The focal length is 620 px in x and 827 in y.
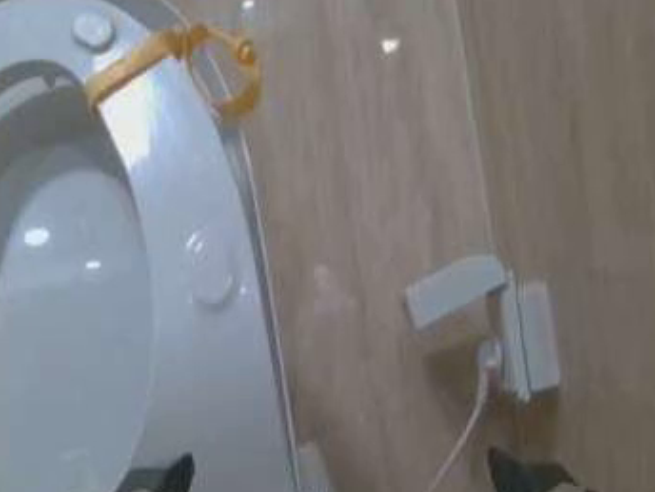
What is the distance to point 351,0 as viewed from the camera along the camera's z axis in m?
0.866

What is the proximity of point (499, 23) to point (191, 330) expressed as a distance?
487 millimetres

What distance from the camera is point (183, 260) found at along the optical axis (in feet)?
1.480

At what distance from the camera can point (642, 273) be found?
0.501 metres

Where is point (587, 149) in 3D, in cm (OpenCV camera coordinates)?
(24.0, -6.7, 57.4)

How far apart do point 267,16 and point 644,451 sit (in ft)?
2.012

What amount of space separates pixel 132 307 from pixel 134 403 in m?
0.062

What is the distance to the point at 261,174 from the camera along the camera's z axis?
0.828m

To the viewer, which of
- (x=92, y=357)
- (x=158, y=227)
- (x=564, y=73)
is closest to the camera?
(x=158, y=227)

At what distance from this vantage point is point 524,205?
28.31 inches

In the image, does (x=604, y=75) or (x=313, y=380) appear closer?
(x=604, y=75)

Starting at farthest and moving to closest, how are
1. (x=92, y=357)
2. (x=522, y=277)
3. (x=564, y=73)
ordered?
(x=522, y=277) > (x=564, y=73) > (x=92, y=357)

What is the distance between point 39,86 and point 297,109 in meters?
0.373

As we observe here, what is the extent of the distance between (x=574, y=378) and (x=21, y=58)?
1.889ft

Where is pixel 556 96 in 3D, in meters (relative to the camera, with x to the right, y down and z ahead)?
(0.230, -0.113, 0.626)

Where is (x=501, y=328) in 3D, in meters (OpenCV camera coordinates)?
(0.195, 0.070, 0.692)

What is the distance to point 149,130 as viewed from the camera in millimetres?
492

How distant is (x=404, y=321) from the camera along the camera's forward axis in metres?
0.803

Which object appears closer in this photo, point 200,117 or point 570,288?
point 200,117

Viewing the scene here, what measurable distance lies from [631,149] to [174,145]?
0.368 metres

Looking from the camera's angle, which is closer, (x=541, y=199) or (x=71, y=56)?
(x=71, y=56)

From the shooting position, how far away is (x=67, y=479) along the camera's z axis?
492 millimetres

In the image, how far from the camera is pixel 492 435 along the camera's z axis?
2.522 feet
